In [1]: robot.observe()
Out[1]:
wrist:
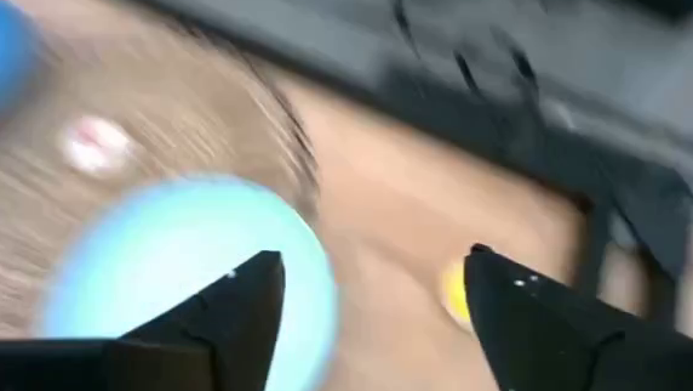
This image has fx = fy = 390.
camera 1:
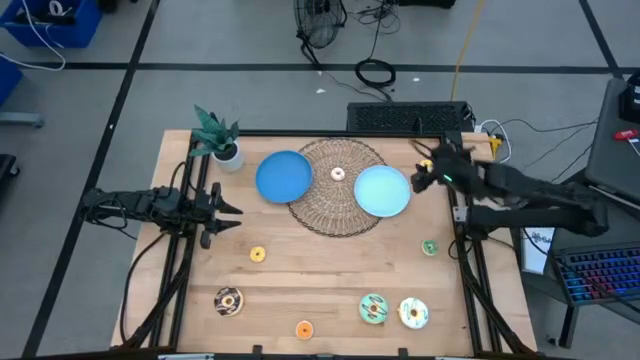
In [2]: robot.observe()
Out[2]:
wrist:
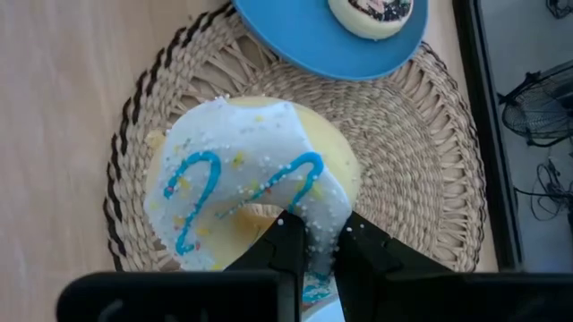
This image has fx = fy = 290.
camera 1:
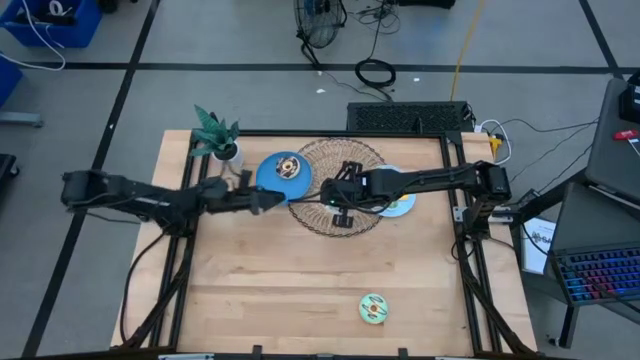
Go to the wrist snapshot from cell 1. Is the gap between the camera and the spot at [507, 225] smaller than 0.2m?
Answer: nope
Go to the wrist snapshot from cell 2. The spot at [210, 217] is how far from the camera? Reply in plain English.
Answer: Maybe 0.094m.
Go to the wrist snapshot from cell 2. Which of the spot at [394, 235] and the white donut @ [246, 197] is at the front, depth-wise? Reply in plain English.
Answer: The white donut @ [246, 197], I think.
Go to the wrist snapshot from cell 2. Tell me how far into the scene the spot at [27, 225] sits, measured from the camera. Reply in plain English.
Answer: Close to 0.185m.
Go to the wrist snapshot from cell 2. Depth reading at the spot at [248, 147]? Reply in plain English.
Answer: It's roughly 0.081m from the lens.
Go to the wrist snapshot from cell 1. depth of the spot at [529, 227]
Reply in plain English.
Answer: Close to 0.319m.
